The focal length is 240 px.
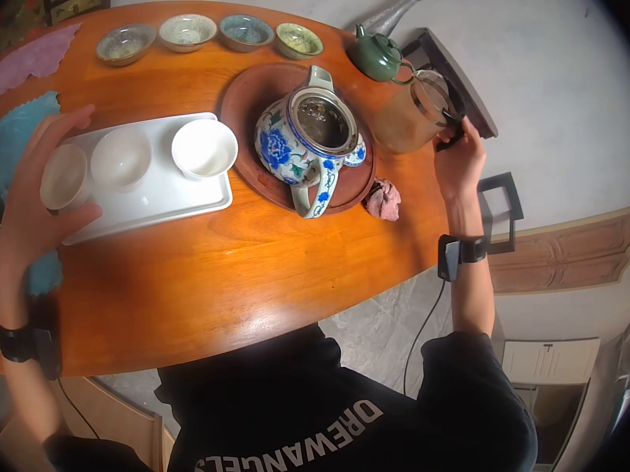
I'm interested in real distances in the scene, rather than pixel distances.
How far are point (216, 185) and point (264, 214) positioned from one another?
0.069 meters

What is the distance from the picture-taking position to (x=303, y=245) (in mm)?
311

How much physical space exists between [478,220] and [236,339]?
0.368 m

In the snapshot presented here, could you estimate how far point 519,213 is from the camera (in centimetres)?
142.5

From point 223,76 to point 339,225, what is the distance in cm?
27.8

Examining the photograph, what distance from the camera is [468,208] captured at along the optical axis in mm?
301

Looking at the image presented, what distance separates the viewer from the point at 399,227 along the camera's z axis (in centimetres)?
41.0

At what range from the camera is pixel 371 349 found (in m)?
1.293

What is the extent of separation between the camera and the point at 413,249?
42.6 cm

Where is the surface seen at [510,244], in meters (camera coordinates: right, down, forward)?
(1.445, 0.078, 1.351)

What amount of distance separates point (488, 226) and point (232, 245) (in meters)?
2.065

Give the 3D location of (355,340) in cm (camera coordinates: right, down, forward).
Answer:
(22.8, 58.1, 124.6)

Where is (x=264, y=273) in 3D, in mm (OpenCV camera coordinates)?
(-59, 44, 279)

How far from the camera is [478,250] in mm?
308

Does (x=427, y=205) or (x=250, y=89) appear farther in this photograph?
(x=427, y=205)

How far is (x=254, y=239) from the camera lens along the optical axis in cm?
27.7

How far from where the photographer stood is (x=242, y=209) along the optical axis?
0.276 metres

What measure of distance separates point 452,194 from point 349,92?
0.251m

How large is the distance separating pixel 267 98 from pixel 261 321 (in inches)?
11.40
